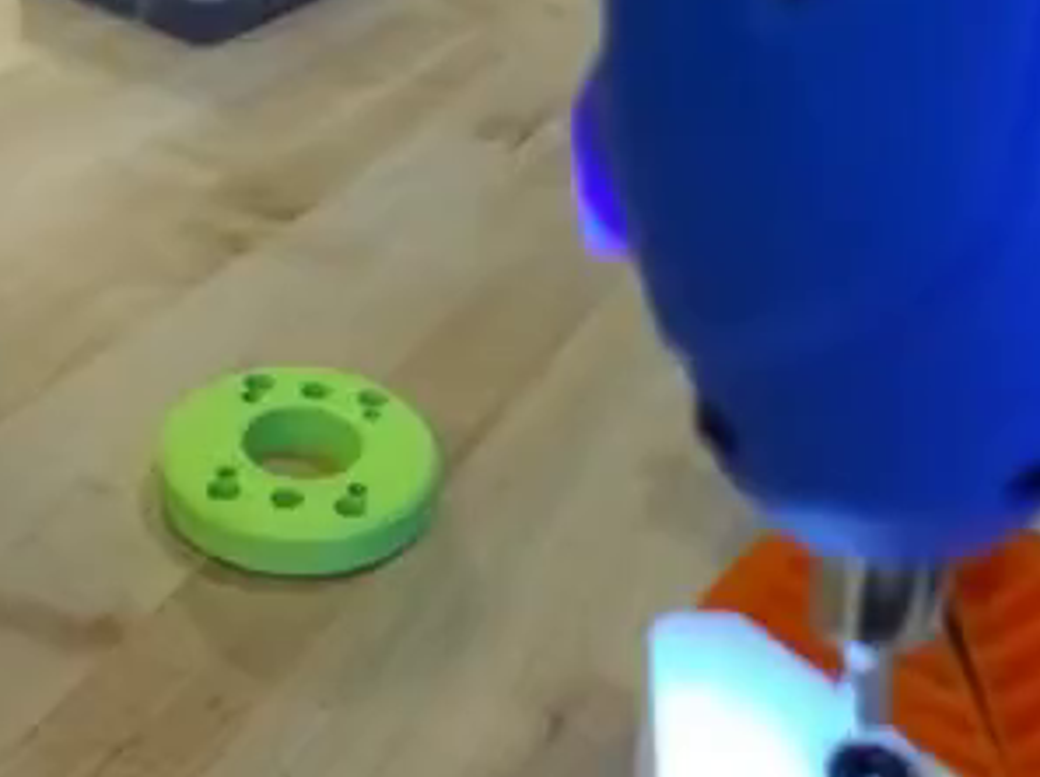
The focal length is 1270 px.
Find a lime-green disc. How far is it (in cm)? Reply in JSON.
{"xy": [299, 463], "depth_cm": 42.6}
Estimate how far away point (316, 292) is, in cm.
51.5
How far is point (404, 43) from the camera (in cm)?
73.5
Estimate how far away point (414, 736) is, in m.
0.35
